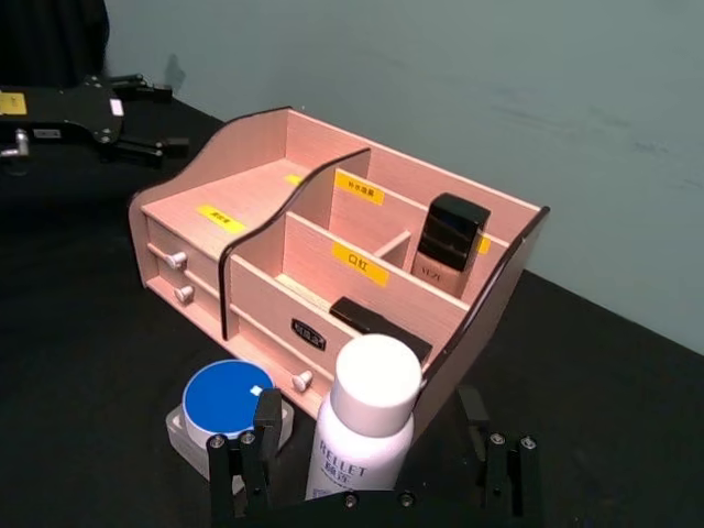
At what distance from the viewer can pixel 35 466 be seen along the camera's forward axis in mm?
264

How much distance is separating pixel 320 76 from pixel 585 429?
0.53m

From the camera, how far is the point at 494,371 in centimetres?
37.6

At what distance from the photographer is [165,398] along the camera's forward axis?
0.31 m

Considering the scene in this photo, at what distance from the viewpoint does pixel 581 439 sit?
332 mm

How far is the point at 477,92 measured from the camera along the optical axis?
0.48m

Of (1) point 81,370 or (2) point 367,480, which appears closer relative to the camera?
(2) point 367,480

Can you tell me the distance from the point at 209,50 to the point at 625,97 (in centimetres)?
63.5

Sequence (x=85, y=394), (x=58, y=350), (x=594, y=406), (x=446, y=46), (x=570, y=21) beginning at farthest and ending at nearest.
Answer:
(x=446, y=46), (x=570, y=21), (x=594, y=406), (x=58, y=350), (x=85, y=394)

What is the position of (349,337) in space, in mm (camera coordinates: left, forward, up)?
(0, 264, -44)

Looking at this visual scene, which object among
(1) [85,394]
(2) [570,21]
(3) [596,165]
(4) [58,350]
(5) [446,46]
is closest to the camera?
(1) [85,394]

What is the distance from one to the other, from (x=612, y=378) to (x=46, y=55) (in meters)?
1.09

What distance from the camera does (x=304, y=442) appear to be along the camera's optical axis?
301 millimetres

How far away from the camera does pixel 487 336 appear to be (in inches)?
14.81

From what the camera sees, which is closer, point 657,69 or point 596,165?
point 657,69

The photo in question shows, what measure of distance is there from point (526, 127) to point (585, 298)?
0.20 metres

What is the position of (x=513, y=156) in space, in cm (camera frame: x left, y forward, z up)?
(-18.4, 48.5, 12.1)

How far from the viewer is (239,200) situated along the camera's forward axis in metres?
0.39

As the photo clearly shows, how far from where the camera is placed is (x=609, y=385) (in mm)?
379

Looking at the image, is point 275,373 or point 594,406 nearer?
point 275,373

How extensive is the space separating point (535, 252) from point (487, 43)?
9.42 inches

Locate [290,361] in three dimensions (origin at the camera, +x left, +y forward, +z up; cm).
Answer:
(4.3, 32.3, -7.3)

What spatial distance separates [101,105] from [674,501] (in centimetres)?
54.9
